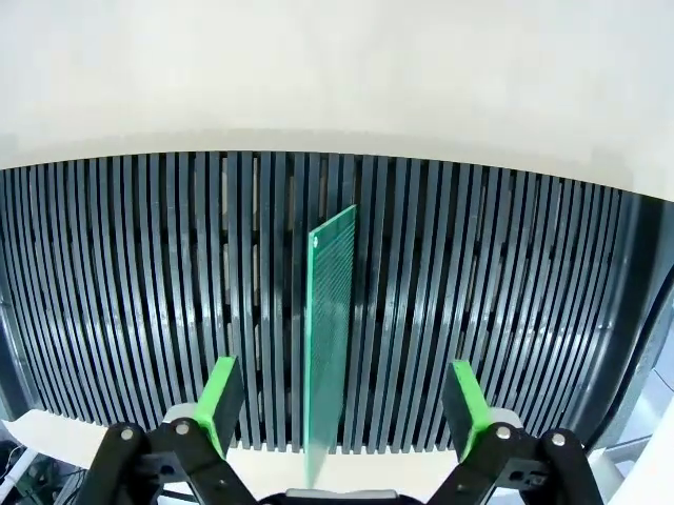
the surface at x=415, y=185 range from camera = 7 inches
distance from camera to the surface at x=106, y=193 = 7 inches
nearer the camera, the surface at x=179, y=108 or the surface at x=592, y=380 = the surface at x=179, y=108
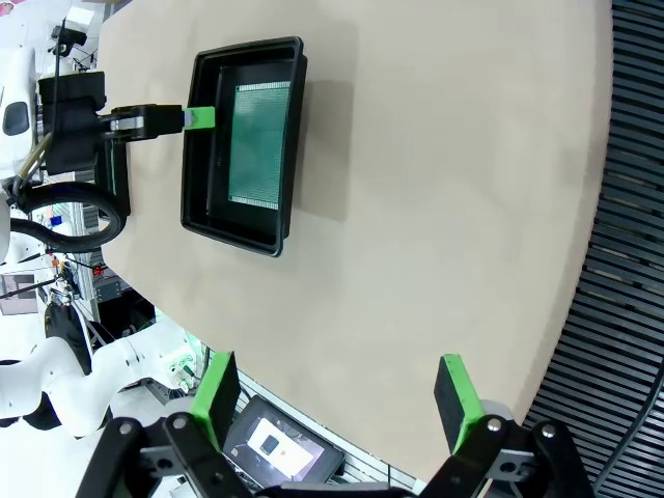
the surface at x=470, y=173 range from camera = 10 inches
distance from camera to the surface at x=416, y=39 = 10 inches
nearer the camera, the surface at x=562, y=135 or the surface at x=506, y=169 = the surface at x=562, y=135
